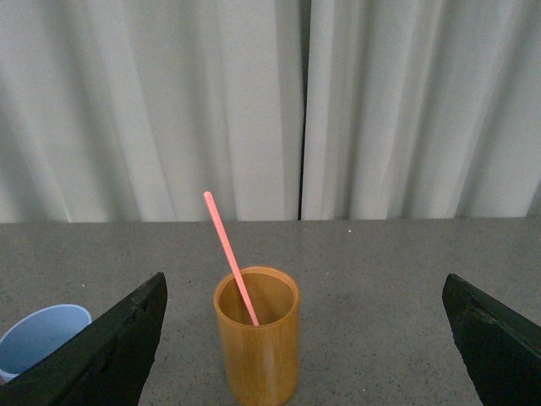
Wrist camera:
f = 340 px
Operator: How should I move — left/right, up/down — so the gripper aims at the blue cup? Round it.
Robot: Left by 23 centimeters, down by 20 centimeters.
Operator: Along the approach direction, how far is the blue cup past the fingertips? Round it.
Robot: 15 centimeters.
